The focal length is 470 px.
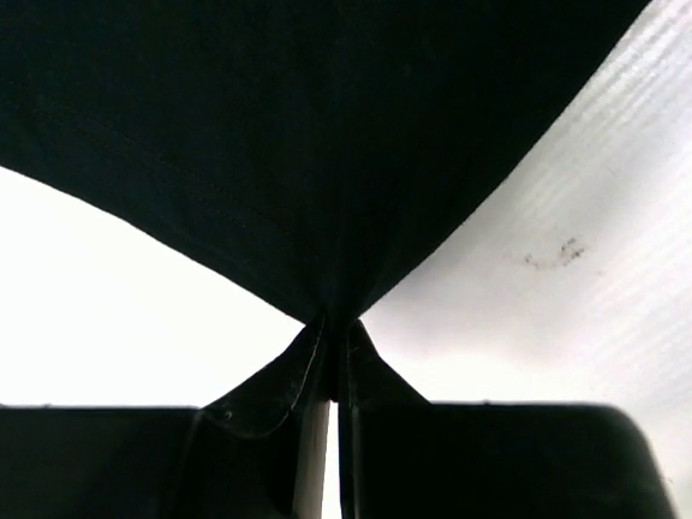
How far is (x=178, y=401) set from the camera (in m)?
0.24

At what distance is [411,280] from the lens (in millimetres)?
158

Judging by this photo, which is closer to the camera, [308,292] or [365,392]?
[365,392]

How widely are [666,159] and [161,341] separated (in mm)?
202

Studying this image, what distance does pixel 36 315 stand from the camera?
0.23 metres

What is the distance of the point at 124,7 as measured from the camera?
0.414 feet

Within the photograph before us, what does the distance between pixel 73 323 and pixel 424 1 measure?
0.21 metres

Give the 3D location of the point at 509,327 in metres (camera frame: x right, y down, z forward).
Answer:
(0.056, 0.023, 0.159)

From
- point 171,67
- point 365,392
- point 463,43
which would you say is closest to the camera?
point 365,392

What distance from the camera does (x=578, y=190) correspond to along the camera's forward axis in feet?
0.41

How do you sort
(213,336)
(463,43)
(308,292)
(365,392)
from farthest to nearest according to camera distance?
(213,336), (308,292), (463,43), (365,392)

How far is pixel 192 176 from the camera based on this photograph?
154mm

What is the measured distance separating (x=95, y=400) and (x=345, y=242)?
0.655 ft

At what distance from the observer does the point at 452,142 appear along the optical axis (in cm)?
12.8

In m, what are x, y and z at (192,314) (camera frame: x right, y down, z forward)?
(-0.064, 0.023, 0.198)

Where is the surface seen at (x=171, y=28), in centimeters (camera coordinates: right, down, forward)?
(-4.6, -6.1, 12.6)

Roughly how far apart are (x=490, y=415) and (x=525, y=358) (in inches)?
5.65

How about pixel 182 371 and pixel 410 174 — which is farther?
pixel 182 371

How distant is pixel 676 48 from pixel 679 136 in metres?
0.02

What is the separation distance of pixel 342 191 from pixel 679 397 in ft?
0.44

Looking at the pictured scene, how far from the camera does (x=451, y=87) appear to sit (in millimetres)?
120

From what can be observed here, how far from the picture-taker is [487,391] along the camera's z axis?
179 millimetres
